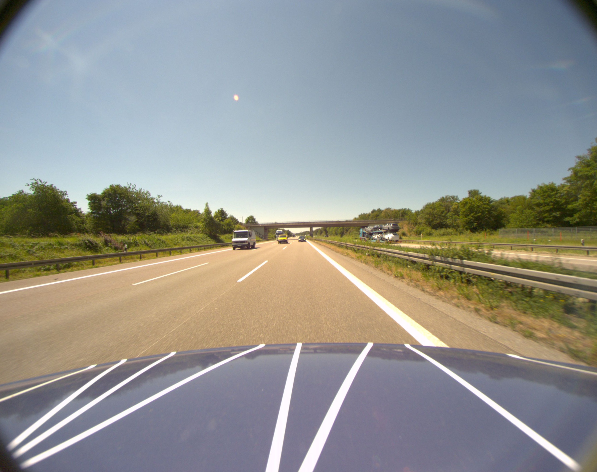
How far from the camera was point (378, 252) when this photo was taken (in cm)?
1145

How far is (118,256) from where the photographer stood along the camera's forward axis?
15136mm

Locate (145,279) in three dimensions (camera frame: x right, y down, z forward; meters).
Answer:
(-6.69, 1.79, 9.11)

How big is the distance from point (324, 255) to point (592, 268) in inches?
545

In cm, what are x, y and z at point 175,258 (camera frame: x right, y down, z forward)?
(-1076, 177, 1820)

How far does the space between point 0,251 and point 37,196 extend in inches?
1684

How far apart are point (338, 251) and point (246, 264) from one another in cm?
900

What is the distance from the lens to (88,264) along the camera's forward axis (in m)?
15.1

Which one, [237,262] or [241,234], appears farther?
[241,234]

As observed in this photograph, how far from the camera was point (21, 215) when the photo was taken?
1570 inches

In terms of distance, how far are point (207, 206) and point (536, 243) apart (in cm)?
4931

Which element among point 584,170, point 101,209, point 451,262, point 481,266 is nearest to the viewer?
point 481,266

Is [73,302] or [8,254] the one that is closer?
[73,302]

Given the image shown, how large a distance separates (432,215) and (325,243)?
50.1 meters

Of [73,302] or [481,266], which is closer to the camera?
[481,266]

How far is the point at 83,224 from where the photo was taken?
165ft

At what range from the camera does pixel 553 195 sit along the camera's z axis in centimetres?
5390

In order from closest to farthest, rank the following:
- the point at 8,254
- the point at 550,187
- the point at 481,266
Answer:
the point at 481,266 < the point at 8,254 < the point at 550,187

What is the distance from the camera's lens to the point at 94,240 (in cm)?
1733

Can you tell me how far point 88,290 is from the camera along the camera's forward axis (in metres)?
7.42

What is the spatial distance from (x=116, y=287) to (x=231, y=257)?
381 inches

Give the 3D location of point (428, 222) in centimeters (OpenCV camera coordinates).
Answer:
(4127, -510, 6708)

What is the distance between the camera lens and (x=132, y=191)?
46.6m
